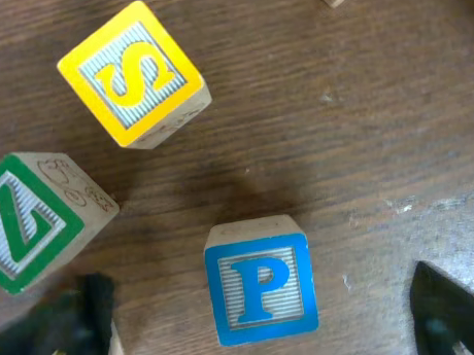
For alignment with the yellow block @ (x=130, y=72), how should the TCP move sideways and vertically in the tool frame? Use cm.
left: 3.4 cm, up: 5.5 cm
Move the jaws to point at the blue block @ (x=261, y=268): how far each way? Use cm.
right: 0.4 cm, up: 0.4 cm
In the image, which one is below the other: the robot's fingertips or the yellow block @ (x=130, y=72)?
the robot's fingertips
